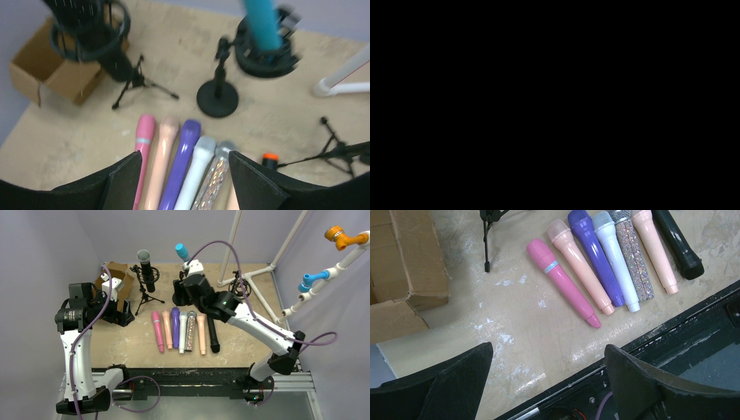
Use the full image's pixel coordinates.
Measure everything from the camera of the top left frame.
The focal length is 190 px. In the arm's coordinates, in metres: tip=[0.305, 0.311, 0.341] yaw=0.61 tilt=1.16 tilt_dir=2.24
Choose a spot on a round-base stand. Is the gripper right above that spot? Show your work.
Round-base stand: at (217, 101)
Going straight down, the gripper lands at: (204, 179)
Offset right in the picture ~ 0.043 m
Offset up in the picture ~ 0.184 m
Picture right, in the arm's axes = (cos(yaw), sin(yaw)) = (cos(0.61), sin(0.61)) = (0.820, 0.573)
Picture up, in the arm's axes = (-sin(yaw), cos(yaw)) = (-0.573, 0.820)
Move = offset right * picture right + offset up * picture up = 0.043 * (0.820, 0.573) + 0.184 * (-0.573, 0.820) = (-0.070, 0.176) m
Goal = tip + move = (0.305, 0.311) + (-0.070, 0.176) = (0.235, 0.487) m
Distance to move = sqrt((-0.070)**2 + 0.176**2) = 0.189 m
Lined up (within 0.02 m)? 0.189 >= 0.02, so no
